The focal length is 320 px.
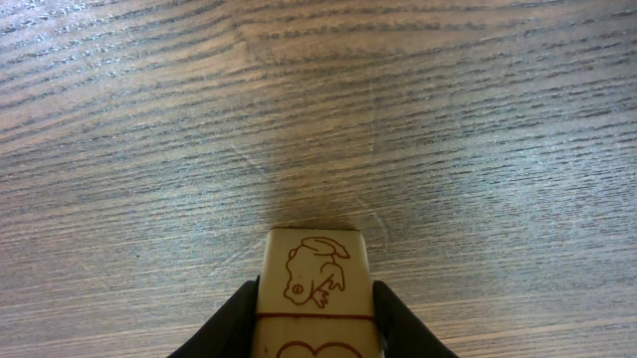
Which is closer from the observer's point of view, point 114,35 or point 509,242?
point 114,35

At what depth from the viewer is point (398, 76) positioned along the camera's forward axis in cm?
7.6

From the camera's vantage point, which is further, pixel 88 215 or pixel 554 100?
pixel 88 215

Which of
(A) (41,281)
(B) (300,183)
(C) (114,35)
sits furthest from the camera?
(A) (41,281)

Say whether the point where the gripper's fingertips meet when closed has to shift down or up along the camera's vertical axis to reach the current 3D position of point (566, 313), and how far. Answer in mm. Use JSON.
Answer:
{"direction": "down", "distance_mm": 19}

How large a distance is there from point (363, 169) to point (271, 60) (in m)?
0.04

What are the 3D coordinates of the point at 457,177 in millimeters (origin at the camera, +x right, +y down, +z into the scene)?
(40, 0, 92)

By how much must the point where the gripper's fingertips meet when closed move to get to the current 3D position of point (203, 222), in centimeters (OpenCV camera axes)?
(-3.5, -2.1, 0.6)

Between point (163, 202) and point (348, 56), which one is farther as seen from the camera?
point (163, 202)

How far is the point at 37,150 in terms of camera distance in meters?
0.09

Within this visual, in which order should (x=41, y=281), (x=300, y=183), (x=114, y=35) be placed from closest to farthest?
(x=114, y=35), (x=300, y=183), (x=41, y=281)

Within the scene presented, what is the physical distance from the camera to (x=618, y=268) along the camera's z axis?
112 millimetres

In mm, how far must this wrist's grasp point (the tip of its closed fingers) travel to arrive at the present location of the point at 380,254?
28

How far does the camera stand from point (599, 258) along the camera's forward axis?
10.9 centimetres

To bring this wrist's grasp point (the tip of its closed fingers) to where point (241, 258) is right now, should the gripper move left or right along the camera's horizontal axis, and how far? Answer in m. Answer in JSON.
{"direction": "left", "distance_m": 0.025}

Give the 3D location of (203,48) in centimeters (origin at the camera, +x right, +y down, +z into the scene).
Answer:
(-2.5, -3.0, 7.3)

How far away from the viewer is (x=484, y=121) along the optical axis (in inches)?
3.24

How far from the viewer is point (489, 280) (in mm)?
116

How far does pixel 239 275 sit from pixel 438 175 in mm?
75

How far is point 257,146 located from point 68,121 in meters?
0.05

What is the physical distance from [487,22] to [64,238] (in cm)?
13.6

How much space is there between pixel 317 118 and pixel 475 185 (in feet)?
0.17

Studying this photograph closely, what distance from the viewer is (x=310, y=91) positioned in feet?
0.26

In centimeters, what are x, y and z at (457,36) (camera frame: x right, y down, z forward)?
(3.2, -3.2, 7.1)

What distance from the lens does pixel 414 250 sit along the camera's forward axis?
107 millimetres

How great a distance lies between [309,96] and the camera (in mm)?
79

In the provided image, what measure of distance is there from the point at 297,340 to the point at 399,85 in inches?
2.52
